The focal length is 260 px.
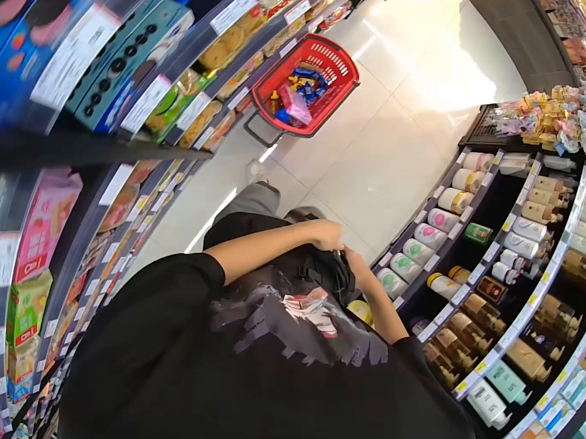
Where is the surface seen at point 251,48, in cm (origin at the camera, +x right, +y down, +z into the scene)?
(-8.9, -41.7, 53.7)

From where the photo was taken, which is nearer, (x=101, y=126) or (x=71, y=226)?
(x=101, y=126)

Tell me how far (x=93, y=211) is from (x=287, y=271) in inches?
15.86

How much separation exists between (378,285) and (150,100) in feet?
1.830

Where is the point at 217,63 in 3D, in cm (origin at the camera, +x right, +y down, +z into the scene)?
(-16.0, -35.3, 50.0)

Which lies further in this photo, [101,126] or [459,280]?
[459,280]

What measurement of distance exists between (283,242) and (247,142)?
45.52 inches

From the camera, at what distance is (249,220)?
1.906 feet

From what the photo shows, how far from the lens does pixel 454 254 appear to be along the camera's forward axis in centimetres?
112.6

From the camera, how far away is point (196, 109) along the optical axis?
1.831 ft

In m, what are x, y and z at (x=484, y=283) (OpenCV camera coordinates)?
(0.803, 0.256, 0.856)

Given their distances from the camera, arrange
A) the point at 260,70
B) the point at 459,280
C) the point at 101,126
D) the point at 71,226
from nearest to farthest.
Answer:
the point at 101,126, the point at 71,226, the point at 260,70, the point at 459,280

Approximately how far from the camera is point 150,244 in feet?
4.460

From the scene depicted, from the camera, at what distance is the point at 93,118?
25.5 centimetres

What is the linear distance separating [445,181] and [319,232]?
4.364ft

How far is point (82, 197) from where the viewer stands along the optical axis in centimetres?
40.6

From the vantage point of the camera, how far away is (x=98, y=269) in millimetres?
686

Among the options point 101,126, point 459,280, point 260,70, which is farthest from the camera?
point 459,280

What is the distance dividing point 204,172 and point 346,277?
44.77 inches

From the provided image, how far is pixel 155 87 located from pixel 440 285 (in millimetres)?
1265

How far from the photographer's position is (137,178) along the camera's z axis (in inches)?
22.40

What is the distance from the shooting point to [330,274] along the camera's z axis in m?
0.514
